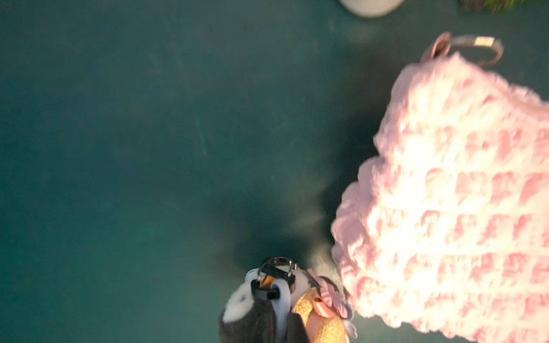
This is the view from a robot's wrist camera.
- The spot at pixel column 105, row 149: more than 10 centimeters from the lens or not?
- yes
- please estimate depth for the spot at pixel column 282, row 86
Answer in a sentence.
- It's about 20.7 centimeters away.
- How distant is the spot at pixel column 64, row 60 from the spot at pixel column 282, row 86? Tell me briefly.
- Around 19.8 centimeters.
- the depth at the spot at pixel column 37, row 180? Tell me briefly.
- 22.1 centimeters from the camera.
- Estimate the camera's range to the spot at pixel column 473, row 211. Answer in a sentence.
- It's roughly 14.0 centimeters from the lens.
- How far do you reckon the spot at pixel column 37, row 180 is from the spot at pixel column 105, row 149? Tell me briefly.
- Estimated: 7.5 centimeters.
